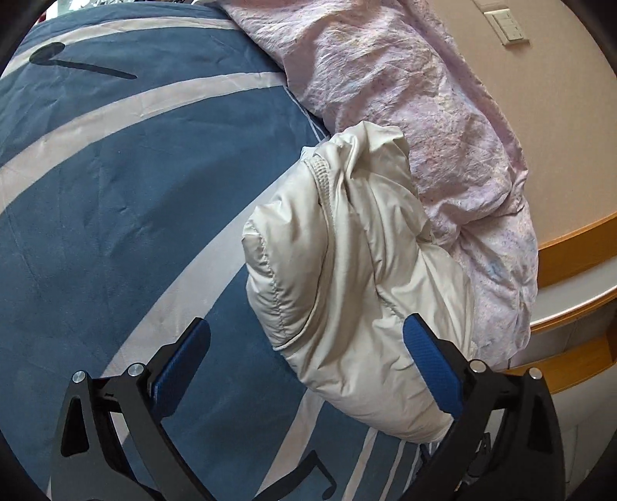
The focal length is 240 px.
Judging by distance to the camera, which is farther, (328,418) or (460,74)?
(460,74)

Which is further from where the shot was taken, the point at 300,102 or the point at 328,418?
the point at 300,102

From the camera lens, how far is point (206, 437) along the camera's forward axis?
109 millimetres

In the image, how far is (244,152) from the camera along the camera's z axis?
0.629ft

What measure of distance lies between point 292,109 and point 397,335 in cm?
29.8

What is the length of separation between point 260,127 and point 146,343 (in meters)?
0.217

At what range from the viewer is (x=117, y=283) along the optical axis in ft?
0.307

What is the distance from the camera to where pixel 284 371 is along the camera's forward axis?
18.0 cm

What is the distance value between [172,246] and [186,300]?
0.033 meters

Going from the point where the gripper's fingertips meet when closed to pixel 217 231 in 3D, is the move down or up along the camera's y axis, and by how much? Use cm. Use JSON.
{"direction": "up", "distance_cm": 4.8}

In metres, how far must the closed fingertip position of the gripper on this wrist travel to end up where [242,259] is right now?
0.064

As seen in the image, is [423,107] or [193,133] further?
[423,107]

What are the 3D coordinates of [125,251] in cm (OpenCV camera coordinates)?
(-9.8, 0.1, 10.1)

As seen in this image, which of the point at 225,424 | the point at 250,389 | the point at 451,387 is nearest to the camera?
the point at 451,387

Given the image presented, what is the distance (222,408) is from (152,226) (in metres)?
0.126

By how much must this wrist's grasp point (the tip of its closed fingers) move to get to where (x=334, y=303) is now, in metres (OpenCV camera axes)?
(0.017, -0.002, 0.013)

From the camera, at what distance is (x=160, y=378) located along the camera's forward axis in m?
0.060

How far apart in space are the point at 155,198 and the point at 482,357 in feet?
2.473

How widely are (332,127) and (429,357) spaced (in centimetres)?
31.7

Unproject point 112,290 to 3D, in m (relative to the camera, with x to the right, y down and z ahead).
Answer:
(-0.101, 0.021, 0.090)

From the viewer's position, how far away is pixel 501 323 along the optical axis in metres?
0.419

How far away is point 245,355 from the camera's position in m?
0.156

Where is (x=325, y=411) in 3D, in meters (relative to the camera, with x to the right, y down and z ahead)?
(0.018, 0.161, 0.197)

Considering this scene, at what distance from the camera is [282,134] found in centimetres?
24.6

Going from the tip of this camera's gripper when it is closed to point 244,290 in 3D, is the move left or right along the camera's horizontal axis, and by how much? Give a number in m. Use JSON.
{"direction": "left", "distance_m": 0.043}

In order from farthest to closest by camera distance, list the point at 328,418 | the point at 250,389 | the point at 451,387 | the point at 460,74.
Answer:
the point at 460,74 > the point at 328,418 > the point at 250,389 > the point at 451,387

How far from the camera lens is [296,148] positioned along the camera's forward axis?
0.261m
